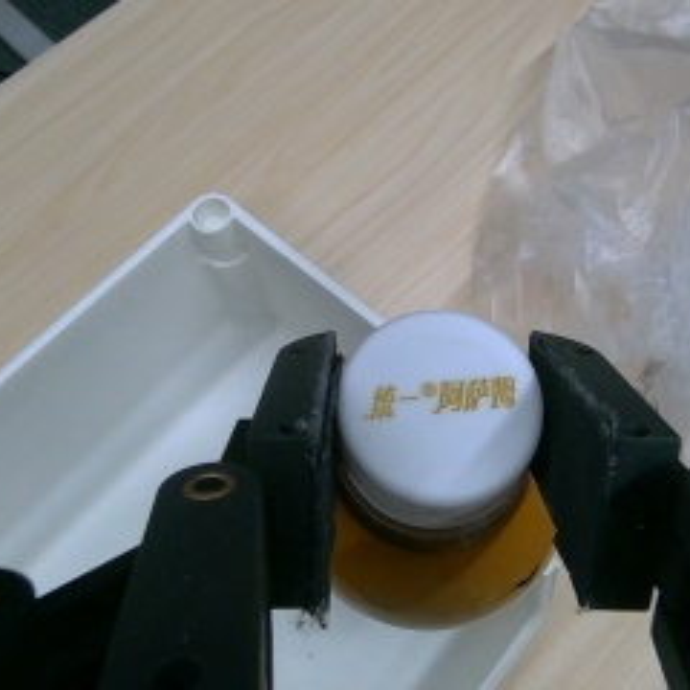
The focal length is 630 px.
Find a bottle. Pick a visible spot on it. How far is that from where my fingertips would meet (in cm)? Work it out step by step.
Where the fingertips would meet: pixel (432, 386), depth ≈ 11.4 cm
Bottle: pixel (444, 524), depth ≈ 8.5 cm
Forward = object depth - fingertip depth = 8.5 - 11.4 = -2.9 cm
Right of the fingertips ≈ -0.1 cm
Down from the fingertips ≈ 1.7 cm
Straight-line distance = sqrt(forward^2 + right^2 + down^2) = sqrt((-2.9)^2 + (-0.1)^2 + 1.7^2) = 3.4 cm
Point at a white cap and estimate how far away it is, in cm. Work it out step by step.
Position in the image: (441, 409)
Edge pixels: (340, 421), (541, 421)
Size in pixels = 541 - 340 = 201 px
Physical size ≈ 2.8 cm
Depth = focal length * physical size / size in pixels = 630 * 2.8 / 201 = 8.8 cm
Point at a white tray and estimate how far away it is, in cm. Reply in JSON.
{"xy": [18, 493], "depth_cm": 27.3}
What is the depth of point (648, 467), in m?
0.073
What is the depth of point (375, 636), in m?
0.267
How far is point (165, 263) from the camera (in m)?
0.261
